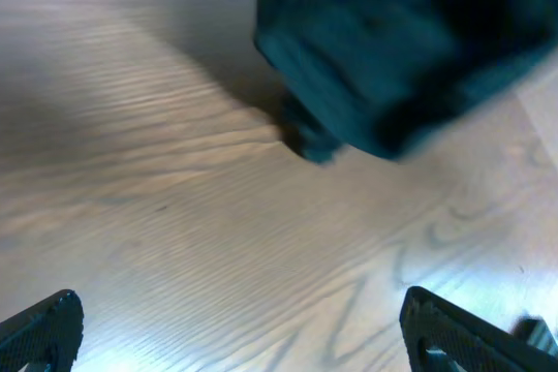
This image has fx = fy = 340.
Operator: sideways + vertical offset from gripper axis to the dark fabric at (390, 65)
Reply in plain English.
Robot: You'd move 11.5 centimetres to the right and 4.4 centimetres up.
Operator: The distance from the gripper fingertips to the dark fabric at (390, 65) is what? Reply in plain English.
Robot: Looks like 22.7 centimetres.
